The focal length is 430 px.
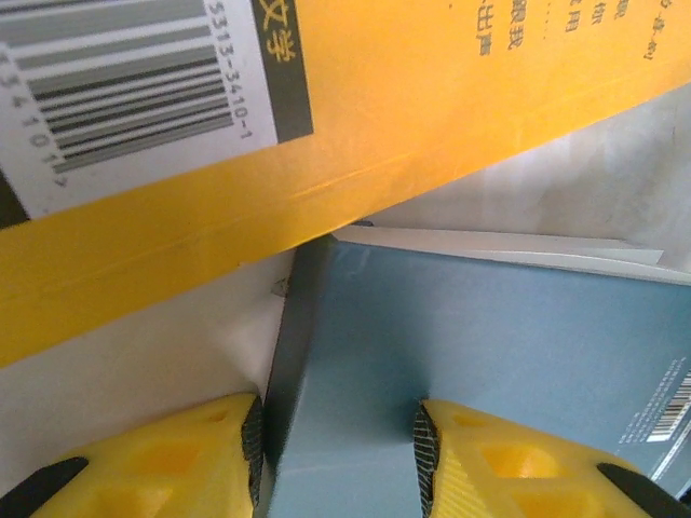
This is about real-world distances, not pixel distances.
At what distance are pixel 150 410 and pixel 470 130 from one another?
0.078m

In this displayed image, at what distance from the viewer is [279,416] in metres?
0.088

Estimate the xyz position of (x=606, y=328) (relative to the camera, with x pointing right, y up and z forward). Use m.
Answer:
(0.069, -0.017, 0.108)

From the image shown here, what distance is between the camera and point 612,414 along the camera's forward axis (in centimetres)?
12.9

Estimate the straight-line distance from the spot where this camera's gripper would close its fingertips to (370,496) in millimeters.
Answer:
25

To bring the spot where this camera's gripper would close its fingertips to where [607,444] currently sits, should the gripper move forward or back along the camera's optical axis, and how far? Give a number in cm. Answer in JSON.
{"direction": "forward", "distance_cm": 4.2}

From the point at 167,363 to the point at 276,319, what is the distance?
0.072ft

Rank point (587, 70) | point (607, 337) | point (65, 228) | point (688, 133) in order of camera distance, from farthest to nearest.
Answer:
point (688, 133) → point (607, 337) → point (587, 70) → point (65, 228)

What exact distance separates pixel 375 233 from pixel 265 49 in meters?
0.040

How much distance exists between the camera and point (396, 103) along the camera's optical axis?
0.062 meters

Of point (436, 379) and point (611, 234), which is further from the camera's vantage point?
point (611, 234)

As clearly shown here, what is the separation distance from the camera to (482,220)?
0.109 metres

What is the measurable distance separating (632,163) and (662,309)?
0.052 meters

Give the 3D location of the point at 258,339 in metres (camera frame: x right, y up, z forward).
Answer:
(-0.016, -0.016, 0.086)

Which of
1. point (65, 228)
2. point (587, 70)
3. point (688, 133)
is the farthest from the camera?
point (688, 133)

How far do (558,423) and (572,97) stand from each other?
3.48 inches

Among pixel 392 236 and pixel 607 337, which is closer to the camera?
pixel 392 236

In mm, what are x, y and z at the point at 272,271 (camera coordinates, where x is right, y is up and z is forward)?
(-12, -2, 81)

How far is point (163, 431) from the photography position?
74 mm

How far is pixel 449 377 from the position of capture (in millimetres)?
94

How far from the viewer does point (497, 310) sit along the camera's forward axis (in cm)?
9.1

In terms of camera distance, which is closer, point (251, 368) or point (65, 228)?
point (65, 228)

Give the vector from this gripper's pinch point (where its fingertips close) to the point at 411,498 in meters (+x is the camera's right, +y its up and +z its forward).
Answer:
(0.018, -0.026, 0.014)

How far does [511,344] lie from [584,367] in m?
0.032

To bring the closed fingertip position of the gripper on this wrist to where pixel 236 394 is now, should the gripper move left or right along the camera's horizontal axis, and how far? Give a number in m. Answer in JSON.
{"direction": "left", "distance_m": 0.022}

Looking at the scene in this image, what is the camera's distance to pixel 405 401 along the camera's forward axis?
0.092 metres

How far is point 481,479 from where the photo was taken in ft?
0.198
